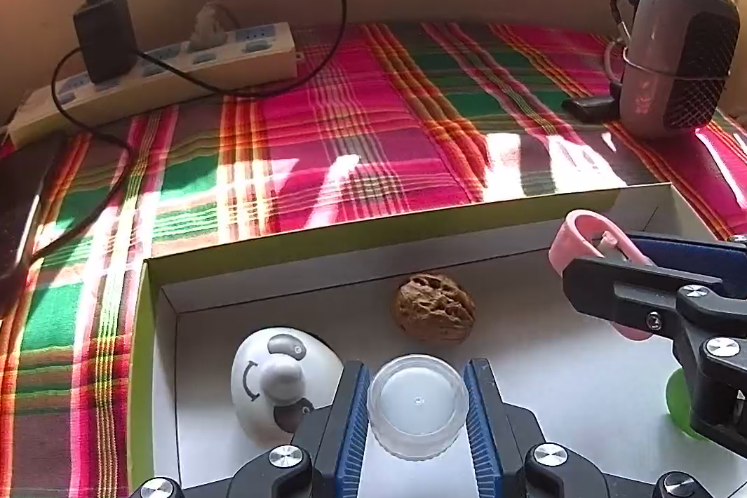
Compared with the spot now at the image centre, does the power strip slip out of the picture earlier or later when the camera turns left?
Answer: later
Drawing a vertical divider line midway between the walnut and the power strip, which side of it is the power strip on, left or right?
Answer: left
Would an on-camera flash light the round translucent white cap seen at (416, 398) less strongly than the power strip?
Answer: no
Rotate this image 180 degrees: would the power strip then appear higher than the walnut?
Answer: no
